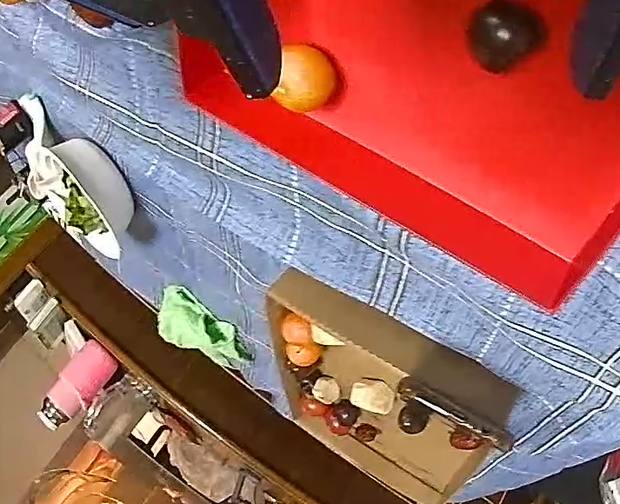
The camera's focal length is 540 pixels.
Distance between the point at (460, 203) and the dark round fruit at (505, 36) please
Looks like 10.7 cm.

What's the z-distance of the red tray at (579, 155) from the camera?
I'd estimate 19.9 cm.

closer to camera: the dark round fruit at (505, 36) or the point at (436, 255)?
The dark round fruit at (505, 36) is nearer the lens.

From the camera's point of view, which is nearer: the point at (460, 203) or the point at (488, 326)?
Going with the point at (460, 203).

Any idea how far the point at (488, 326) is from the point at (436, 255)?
Looks like 6.5 cm.

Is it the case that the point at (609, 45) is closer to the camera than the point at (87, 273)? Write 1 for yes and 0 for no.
1

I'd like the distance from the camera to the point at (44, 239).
99.1 cm from the camera.

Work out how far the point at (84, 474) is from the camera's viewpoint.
99.4 cm or so.

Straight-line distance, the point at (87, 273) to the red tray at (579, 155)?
Approximately 95.5 cm.

